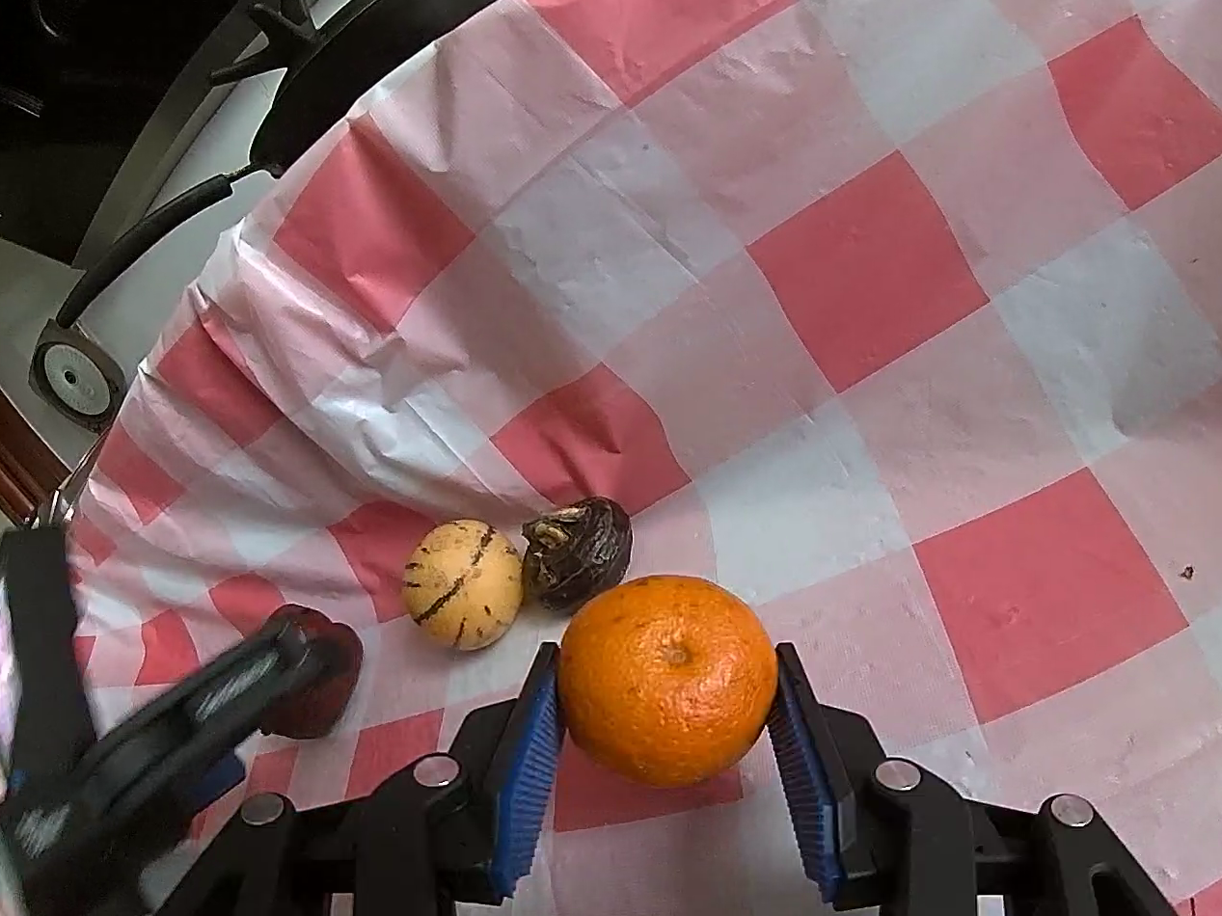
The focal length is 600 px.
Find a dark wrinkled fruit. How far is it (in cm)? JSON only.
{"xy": [579, 553], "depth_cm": 19.0}
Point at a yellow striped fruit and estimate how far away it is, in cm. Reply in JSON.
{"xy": [462, 582], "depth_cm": 18.7}
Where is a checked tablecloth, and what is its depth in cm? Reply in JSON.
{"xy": [1049, 358], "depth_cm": 13.8}
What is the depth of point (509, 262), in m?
0.16
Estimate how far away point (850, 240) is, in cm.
15.0
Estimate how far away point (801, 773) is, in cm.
8.4
